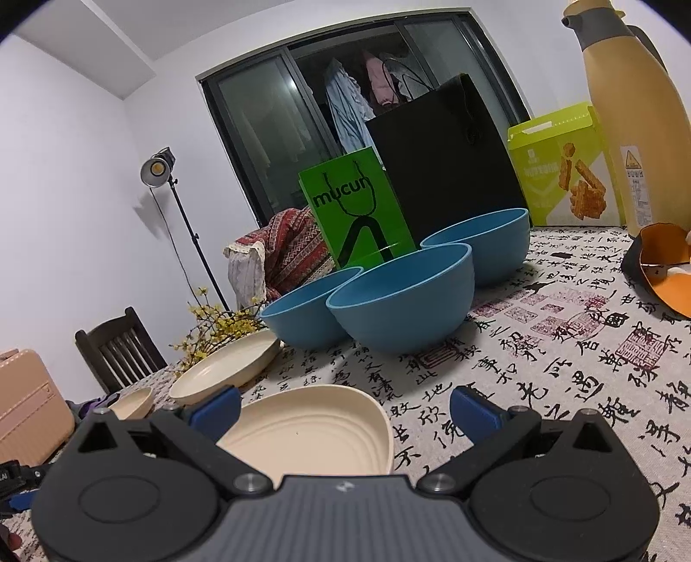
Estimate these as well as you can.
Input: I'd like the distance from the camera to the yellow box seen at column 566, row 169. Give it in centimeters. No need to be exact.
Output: About 40 centimeters.
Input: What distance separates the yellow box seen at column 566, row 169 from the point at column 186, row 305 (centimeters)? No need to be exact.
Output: About 203 centimeters.
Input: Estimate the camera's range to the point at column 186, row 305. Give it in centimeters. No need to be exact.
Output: About 187 centimeters.
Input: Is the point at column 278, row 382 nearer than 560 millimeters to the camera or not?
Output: Yes.
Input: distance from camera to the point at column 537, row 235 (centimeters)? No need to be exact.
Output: About 48 centimeters.
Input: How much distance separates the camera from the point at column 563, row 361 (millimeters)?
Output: About 187 millimeters.
